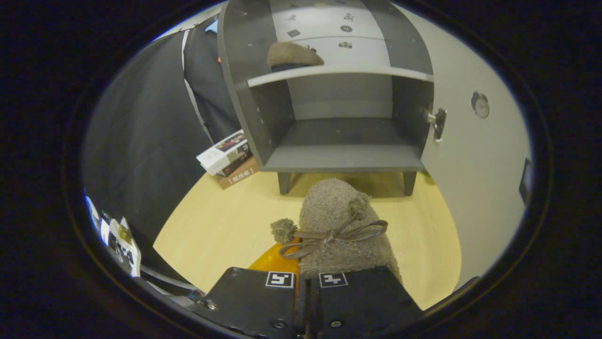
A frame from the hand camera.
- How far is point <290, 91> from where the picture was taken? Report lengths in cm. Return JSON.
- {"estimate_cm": 44.9}
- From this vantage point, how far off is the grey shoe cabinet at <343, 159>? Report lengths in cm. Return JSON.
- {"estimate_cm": 30.2}
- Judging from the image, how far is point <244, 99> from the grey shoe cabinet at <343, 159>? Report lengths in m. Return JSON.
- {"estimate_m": 0.233}
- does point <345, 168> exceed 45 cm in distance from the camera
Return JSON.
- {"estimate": false}
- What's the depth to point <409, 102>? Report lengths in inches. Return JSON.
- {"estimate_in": 11.0}
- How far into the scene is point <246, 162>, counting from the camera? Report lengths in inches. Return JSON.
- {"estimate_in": 20.2}
